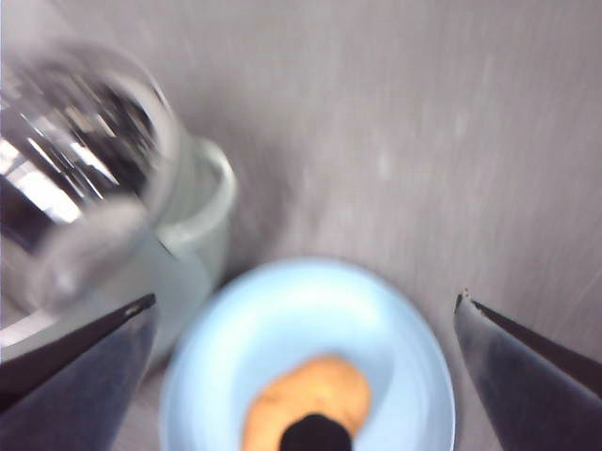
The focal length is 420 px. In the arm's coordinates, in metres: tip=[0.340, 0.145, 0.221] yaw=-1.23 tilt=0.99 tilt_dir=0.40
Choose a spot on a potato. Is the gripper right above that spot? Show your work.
Potato: pixel (315, 396)
Where the gripper would land: (328, 408)
Gap right in the image ≈ -0.007 m
Gap up in the image ≈ 0.007 m
Image right, in the arm's axes = (cos(yaw), sin(yaw)) = (cos(-1.23), sin(-1.23)) = (0.334, -0.942)
Image up, in the arm's axes = (-sin(yaw), cos(yaw)) = (0.942, 0.334)
Move = gap right * image right + gap up * image up = -0.007 * (0.334, -0.942) + 0.007 * (0.942, 0.334) = (0.004, 0.009) m
Goal = tip + move = (0.340, 0.145) + (0.004, 0.009) = (0.344, 0.154) m
Length of the move = sqrt(0.004^2 + 0.009^2) = 0.010 m
Lined up (within 0.02 m)? 0.010 < 0.02, so yes
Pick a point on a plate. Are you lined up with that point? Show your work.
Plate: pixel (310, 311)
Where the gripper would land: (328, 408)
Gap right in the image ≈ -0.014 m
Gap up in the image ≈ 0.083 m
Image right, in the arm's axes = (cos(yaw), sin(yaw)) = (cos(-1.23), sin(-1.23)) = (0.334, -0.942)
Image up, in the arm's axes = (-sin(yaw), cos(yaw)) = (0.942, 0.334)
Move = gap right * image right + gap up * image up = -0.014 * (0.334, -0.942) + 0.083 * (0.942, 0.334) = (0.074, 0.041) m
Goal = tip + move = (0.340, 0.145) + (0.074, 0.041) = (0.414, 0.186) m
Length of the move = sqrt(0.074^2 + 0.041^2) = 0.085 m
Lined up (within 0.02 m)? 0.085 >= 0.02, so no
